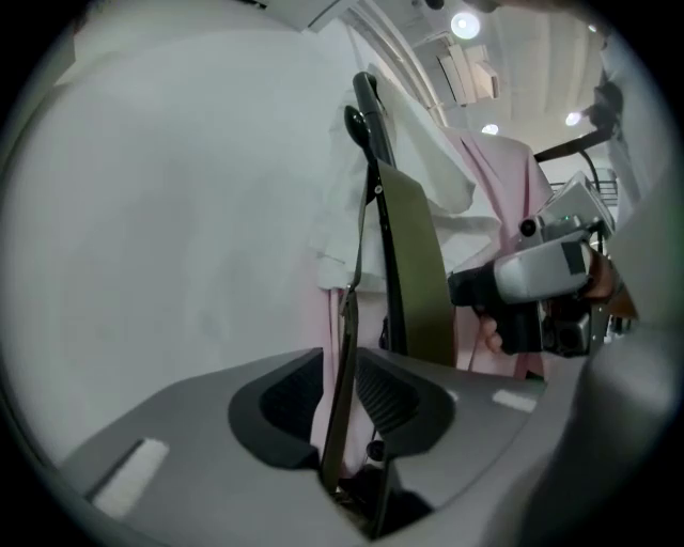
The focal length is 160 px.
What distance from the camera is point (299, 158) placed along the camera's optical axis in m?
0.30

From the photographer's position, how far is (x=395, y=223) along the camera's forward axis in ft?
0.39

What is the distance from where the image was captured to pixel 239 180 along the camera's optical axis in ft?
0.80

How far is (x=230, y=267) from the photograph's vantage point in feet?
0.76

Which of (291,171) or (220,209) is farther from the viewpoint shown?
(291,171)

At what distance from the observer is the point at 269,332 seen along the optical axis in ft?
0.76

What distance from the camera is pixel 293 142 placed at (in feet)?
0.99

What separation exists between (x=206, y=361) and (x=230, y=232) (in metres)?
0.21

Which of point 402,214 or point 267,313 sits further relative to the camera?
point 267,313

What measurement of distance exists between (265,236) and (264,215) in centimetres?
4.2

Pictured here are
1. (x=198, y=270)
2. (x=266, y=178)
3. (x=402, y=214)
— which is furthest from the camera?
(x=266, y=178)

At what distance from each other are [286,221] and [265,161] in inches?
5.87

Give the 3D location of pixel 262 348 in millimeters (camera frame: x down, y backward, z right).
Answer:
(121, -223, -124)

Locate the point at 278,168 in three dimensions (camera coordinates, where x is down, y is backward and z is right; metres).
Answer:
(-0.212, -0.284, -0.129)

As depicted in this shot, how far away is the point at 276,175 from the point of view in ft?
0.92

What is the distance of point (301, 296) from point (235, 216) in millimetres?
180

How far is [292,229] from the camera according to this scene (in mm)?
269
